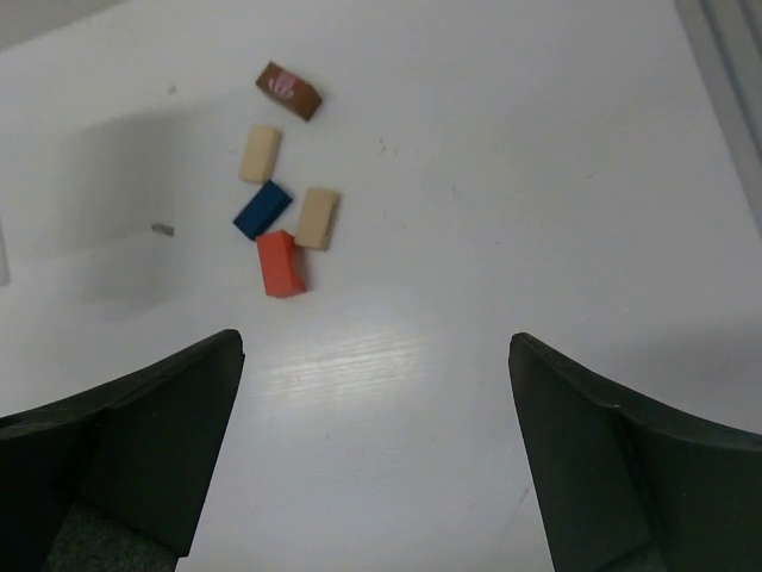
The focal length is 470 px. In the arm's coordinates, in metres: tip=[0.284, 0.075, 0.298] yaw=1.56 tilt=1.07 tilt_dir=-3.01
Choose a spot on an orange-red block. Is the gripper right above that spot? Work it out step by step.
Orange-red block: at (283, 283)
Going straight down, the gripper lands at: (468, 359)
Offset right in the image ~ -0.165 m
Offset up in the image ~ 0.070 m
Image right, in the arm's axes = (cos(yaw), sin(yaw)) = (cos(1.56), sin(1.56)) = (0.011, 1.000)
Image up, in the arm's axes = (-sin(yaw), cos(yaw)) = (-1.000, 0.011)
Move = offset right * image right + offset up * image up = -0.165 * (0.011, 1.000) + 0.070 * (-1.000, 0.011) = (-0.072, -0.164) m
Target = tip + move = (0.284, 0.075) + (-0.072, -0.164) = (0.212, -0.089) m
Distance to move = sqrt((-0.072)**2 + (-0.164)**2) = 0.179 m
Lined up (within 0.02 m)? 0.179 >= 0.02, so no
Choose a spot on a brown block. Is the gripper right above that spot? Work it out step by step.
Brown block: at (281, 86)
Going straight down, the gripper lands at: (468, 359)
Offset right in the image ~ -0.175 m
Offset up in the image ~ 0.272 m
Image right, in the arm's axes = (cos(yaw), sin(yaw)) = (cos(1.56), sin(1.56)) = (0.011, 1.000)
Image up, in the arm's axes = (-sin(yaw), cos(yaw)) = (-1.000, 0.011)
Move = offset right * image right + offset up * image up = -0.175 * (0.011, 1.000) + 0.272 * (-1.000, 0.011) = (-0.274, -0.172) m
Target = tip + move = (0.284, 0.075) + (-0.274, -0.172) = (0.010, -0.097) m
Distance to move = sqrt((-0.274)**2 + (-0.172)**2) = 0.324 m
Lined up (within 0.02 m)? 0.324 >= 0.02, so no
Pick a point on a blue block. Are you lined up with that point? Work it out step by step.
Blue block: at (270, 201)
Going straight down, the gripper lands at: (468, 359)
Offset right in the image ~ -0.191 m
Offset up in the image ~ 0.157 m
Image right, in the arm's axes = (cos(yaw), sin(yaw)) = (cos(1.56), sin(1.56)) = (0.011, 1.000)
Image up, in the arm's axes = (-sin(yaw), cos(yaw)) = (-1.000, 0.011)
Move = offset right * image right + offset up * image up = -0.191 * (0.011, 1.000) + 0.157 * (-1.000, 0.011) = (-0.159, -0.189) m
Target = tip + move = (0.284, 0.075) + (-0.159, -0.189) = (0.125, -0.114) m
Distance to move = sqrt((-0.159)**2 + (-0.189)**2) = 0.247 m
Lined up (within 0.02 m)? 0.247 >= 0.02, so no
